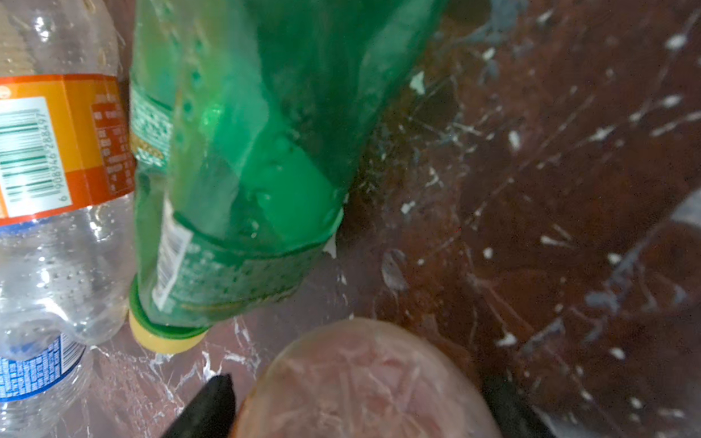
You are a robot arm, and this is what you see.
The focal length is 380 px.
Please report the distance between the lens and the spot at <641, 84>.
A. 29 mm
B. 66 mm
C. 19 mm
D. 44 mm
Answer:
B
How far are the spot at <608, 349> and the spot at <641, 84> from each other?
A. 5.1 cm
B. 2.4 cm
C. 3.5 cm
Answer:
A
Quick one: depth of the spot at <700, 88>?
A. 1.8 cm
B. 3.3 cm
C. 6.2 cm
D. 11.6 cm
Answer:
C
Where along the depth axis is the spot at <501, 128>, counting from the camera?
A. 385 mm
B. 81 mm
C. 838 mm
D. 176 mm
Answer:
B
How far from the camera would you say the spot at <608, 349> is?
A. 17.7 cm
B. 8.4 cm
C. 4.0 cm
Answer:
B
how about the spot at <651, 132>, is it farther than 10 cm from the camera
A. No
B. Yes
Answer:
A
